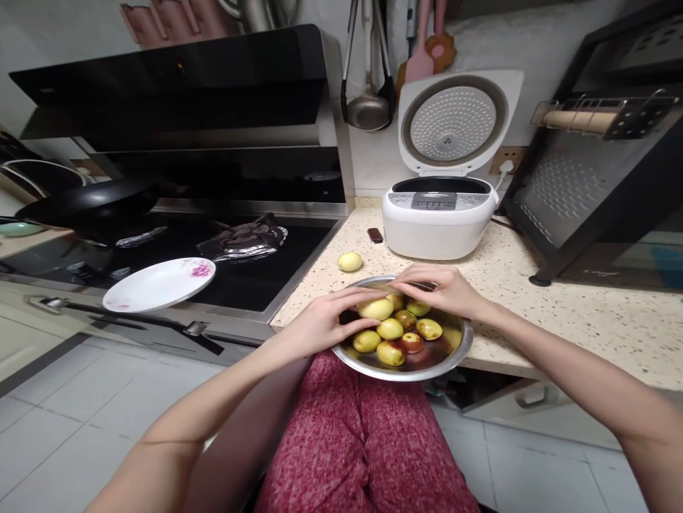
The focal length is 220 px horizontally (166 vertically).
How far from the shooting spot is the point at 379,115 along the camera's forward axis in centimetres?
52.8

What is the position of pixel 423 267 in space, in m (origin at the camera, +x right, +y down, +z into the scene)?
(0.115, 0.020, 0.306)

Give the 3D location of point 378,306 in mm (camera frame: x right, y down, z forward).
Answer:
(52, 93, 309)

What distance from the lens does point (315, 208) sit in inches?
35.24

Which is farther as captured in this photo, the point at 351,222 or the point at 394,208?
the point at 351,222

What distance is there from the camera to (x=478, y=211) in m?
0.362

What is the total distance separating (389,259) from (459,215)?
201 mm

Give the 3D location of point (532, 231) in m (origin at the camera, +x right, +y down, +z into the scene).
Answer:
(0.431, -0.076, 0.467)

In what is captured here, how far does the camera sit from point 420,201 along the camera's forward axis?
0.390 meters

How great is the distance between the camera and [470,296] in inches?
10.73

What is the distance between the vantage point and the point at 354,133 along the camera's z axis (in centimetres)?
60.9

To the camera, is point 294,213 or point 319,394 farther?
point 294,213

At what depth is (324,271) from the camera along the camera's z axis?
502 mm

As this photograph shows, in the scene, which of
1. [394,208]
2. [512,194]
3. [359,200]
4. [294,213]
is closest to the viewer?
[394,208]

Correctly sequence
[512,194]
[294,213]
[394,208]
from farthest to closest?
[294,213] → [512,194] → [394,208]

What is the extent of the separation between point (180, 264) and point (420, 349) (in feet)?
1.851

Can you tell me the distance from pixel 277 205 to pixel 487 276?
2.742 ft

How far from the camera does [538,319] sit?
0.333m

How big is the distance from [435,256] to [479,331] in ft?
0.702

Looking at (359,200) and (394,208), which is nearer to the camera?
(394,208)

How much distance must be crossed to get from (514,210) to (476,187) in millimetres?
202

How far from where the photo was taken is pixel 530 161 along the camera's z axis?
0.517m

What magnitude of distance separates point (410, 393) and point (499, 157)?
2.536ft
